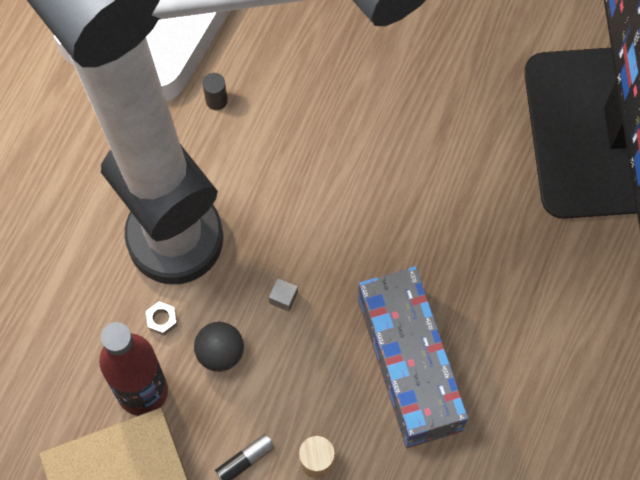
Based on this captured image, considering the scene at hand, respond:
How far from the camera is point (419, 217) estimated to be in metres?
1.78

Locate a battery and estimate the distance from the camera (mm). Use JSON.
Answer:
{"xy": [245, 458], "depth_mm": 1663}

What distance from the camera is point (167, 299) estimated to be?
1.75 meters

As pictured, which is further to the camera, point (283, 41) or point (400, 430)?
point (283, 41)

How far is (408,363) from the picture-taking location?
164.9 cm

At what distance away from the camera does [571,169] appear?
5.873ft

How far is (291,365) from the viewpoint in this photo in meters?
1.72

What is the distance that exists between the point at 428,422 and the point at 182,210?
1.171 ft

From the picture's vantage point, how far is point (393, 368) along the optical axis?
1647 mm

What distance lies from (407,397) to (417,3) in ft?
1.71

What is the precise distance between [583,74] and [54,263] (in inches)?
27.05

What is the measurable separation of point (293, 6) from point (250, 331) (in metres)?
0.43

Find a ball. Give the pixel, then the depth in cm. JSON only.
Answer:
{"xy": [218, 346], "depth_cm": 166.9}

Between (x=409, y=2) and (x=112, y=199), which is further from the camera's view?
(x=112, y=199)

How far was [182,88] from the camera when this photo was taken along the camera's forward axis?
1835 mm

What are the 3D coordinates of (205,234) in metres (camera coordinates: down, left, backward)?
(-0.006, 0.134, -1.737)

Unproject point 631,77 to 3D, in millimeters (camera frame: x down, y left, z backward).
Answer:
(-178, -342, -1624)

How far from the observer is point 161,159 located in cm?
146.2

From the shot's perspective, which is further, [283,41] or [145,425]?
[283,41]
